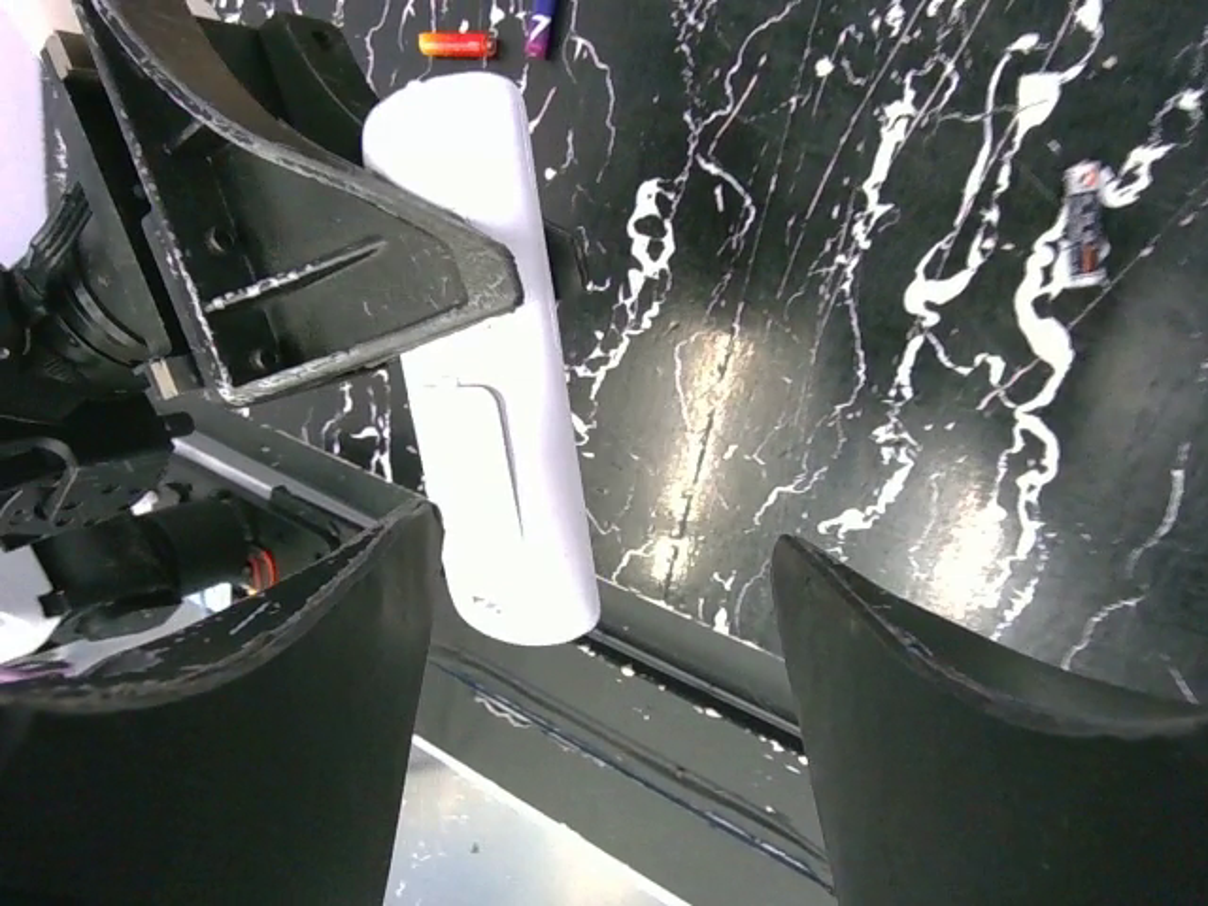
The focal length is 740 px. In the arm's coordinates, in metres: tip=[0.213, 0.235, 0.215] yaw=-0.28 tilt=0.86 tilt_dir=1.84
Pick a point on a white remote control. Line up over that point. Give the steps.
White remote control: at (446, 140)
Spot straight below the gripper: (851, 437)
Offset right in the picture ≈ -0.042 m
Offset up in the picture ≈ 0.087 m
Picture right, in the arm's axes = (cos(yaw), sin(yaw)) = (cos(-0.28), sin(-0.28)) = (0.961, -0.276)
Picture up, in the arm's axes = (-sin(yaw), cos(yaw)) = (0.276, 0.961)
Move = offset right * picture right + offset up * picture up = -0.042 * (0.961, -0.276) + 0.087 * (0.276, 0.961) = (-0.016, 0.095) m
Target = tip + move = (0.213, 0.235) + (-0.016, 0.095) = (0.197, 0.330) m
Distance to move = sqrt((-0.016)^2 + 0.095^2) = 0.096 m
Already lined up (within 0.02 m)? 0.096 >= 0.02, so no
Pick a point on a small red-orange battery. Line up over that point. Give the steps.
Small red-orange battery: at (467, 46)
Spot straight below the gripper: (851, 437)
Offset right in the picture ≈ -0.187 m
Offset up in the picture ≈ 0.188 m
Picture right, in the arm's axes = (cos(yaw), sin(yaw)) = (cos(-0.28), sin(-0.28)) = (0.961, -0.276)
Picture up, in the arm's axes = (-sin(yaw), cos(yaw)) = (0.276, 0.961)
Move = offset right * picture right + offset up * picture up = -0.187 * (0.961, -0.276) + 0.188 * (0.276, 0.961) = (-0.128, 0.232) m
Target = tip + move = (0.213, 0.235) + (-0.128, 0.232) = (0.085, 0.467) m
Distance to move = sqrt((-0.128)^2 + 0.232^2) = 0.265 m
Already lined up (within 0.02 m)? 0.265 >= 0.02, so no
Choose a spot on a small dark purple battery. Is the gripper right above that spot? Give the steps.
Small dark purple battery: at (538, 51)
Spot straight below the gripper: (851, 437)
Offset right in the picture ≈ -0.147 m
Offset up in the picture ≈ 0.178 m
Picture right, in the arm's axes = (cos(yaw), sin(yaw)) = (cos(-0.28), sin(-0.28)) = (0.961, -0.276)
Picture up, in the arm's axes = (-sin(yaw), cos(yaw)) = (0.276, 0.961)
Move = offset right * picture right + offset up * picture up = -0.147 * (0.961, -0.276) + 0.178 * (0.276, 0.961) = (-0.092, 0.212) m
Target = tip + move = (0.213, 0.235) + (-0.092, 0.212) = (0.121, 0.447) m
Distance to move = sqrt((-0.092)^2 + 0.212^2) = 0.231 m
Lined up (within 0.02 m)? 0.231 >= 0.02, so no
